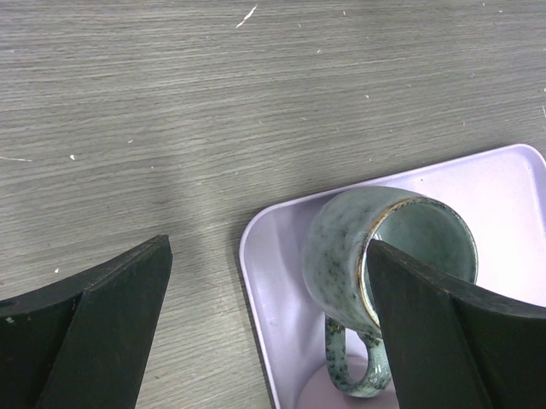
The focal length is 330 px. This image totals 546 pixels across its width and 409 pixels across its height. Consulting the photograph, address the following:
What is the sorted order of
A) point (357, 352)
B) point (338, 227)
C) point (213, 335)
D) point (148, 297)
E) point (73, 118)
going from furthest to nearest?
point (357, 352)
point (213, 335)
point (73, 118)
point (338, 227)
point (148, 297)

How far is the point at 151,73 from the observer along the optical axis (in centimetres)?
22.8

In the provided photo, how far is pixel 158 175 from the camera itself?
0.748 feet

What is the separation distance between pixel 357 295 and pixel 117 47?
0.22 m

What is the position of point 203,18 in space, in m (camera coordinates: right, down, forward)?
(-0.050, -0.135, 0.239)

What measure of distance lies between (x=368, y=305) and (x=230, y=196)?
12.1 cm

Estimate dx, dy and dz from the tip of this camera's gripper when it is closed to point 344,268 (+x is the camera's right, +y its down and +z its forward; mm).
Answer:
(40, 17, 29)

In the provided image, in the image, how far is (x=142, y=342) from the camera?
0.12 metres

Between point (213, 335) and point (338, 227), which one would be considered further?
point (213, 335)

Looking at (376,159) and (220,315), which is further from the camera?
(376,159)

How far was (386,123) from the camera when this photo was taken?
0.921 feet

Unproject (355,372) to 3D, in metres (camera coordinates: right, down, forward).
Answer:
(0.055, 0.112, 0.224)

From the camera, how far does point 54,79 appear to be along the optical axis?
21.1 centimetres

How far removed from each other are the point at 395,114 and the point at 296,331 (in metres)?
0.20

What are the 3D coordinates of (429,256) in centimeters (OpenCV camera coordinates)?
(10.4, 3.3, 22.2)

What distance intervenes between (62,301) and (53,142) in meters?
0.17

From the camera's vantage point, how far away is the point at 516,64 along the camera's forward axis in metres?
0.33

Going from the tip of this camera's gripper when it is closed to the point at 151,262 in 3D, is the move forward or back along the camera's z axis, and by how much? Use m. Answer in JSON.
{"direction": "back", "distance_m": 0.026}

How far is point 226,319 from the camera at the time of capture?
0.785 feet

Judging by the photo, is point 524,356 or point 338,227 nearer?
point 524,356

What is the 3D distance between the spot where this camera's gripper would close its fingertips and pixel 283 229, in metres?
0.10

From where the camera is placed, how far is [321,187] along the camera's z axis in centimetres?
26.3

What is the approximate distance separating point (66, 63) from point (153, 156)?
0.260ft

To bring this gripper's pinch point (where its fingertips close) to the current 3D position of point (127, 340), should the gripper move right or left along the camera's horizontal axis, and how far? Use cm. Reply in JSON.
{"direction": "left", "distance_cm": 4.3}

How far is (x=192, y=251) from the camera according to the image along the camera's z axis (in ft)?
0.77

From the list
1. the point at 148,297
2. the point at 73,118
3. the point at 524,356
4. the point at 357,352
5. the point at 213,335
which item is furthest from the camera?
the point at 357,352

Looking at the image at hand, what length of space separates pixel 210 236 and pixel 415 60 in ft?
0.76
